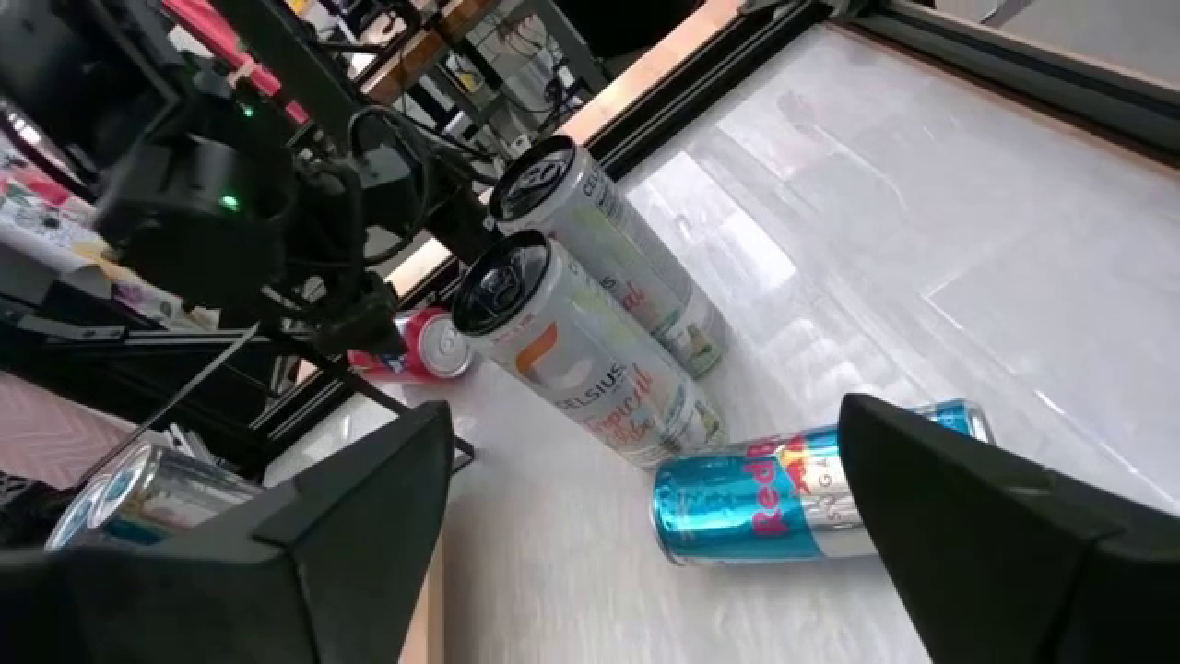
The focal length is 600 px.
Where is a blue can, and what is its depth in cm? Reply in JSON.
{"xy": [810, 484], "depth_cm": 22.9}
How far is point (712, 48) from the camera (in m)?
0.556
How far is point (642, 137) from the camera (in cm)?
55.3
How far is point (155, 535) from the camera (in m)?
0.358
